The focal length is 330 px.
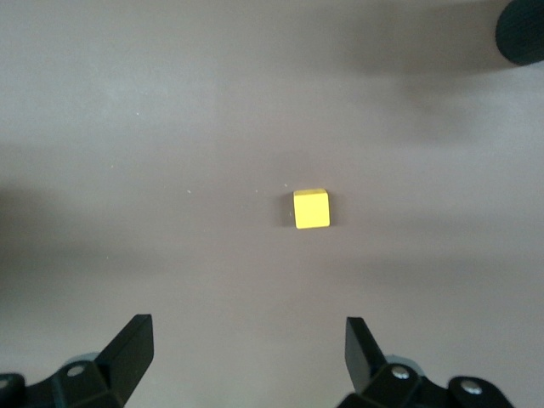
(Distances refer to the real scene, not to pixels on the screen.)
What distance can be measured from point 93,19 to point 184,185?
0.275m

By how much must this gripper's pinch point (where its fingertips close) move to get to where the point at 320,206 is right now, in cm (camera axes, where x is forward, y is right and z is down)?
(29.3, 7.4, -5.7)

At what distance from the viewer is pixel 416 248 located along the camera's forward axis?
1.706 feet

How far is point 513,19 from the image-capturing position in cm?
40.4

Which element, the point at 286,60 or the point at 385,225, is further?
the point at 385,225

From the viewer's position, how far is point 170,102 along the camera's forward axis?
1.630ft

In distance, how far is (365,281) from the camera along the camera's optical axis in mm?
537

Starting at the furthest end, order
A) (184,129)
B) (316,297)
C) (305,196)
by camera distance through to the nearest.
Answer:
(316,297), (184,129), (305,196)

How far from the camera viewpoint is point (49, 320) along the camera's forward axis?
59.0 cm

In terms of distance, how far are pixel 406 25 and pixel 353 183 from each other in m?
0.232

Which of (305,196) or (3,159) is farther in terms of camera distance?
(3,159)

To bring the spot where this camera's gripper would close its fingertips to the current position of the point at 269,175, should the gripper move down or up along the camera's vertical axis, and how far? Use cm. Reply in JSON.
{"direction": "up", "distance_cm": 10.6}

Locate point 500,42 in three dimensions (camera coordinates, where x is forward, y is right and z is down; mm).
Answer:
(438, 304, -220)

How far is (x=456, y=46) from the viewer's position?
0.454 meters

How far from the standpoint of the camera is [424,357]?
0.559m

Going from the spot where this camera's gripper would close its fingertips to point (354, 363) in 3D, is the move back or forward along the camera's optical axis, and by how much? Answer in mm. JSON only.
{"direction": "back", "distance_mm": 31}

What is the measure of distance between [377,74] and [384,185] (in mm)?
163

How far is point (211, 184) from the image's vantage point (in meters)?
0.520

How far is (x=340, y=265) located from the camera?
0.535 m

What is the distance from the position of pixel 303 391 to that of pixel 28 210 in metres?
0.571

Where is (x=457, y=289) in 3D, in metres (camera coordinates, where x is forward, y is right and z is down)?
(0.529, 0.298, 0.136)

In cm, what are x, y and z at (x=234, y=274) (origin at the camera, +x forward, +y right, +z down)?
(54.9, -6.7, 11.5)

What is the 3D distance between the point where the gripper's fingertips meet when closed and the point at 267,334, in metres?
0.437

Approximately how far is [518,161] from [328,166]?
280 mm

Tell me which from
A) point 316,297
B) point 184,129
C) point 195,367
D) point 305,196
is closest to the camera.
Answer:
point 305,196

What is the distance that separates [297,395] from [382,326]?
201 millimetres

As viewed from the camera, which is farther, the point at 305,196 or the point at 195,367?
the point at 195,367
